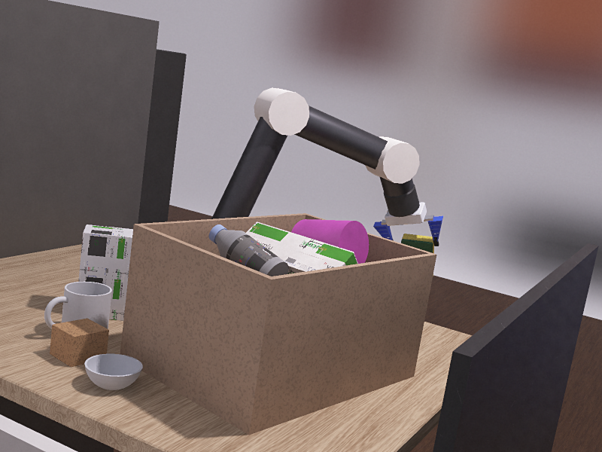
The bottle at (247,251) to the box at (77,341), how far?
28.9 centimetres
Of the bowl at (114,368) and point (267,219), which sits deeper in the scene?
point (267,219)
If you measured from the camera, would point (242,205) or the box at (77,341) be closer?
the box at (77,341)
